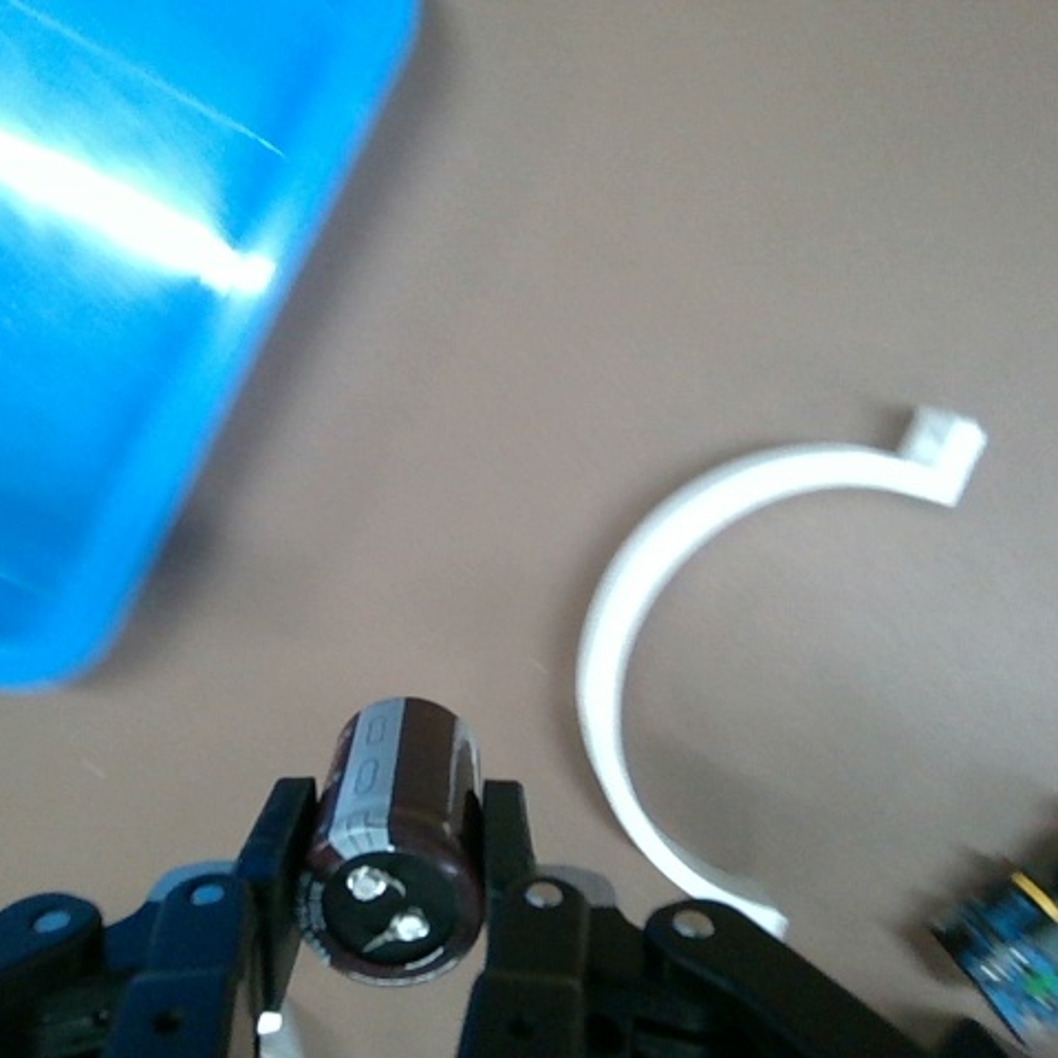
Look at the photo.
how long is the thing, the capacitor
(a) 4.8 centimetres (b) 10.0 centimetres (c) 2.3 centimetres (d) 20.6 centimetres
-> (a) 4.8 centimetres
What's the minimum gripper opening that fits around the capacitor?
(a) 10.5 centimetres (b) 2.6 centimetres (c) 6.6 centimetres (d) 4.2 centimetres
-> (b) 2.6 centimetres
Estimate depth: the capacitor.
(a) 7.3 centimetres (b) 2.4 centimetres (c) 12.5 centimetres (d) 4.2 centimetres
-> (c) 12.5 centimetres
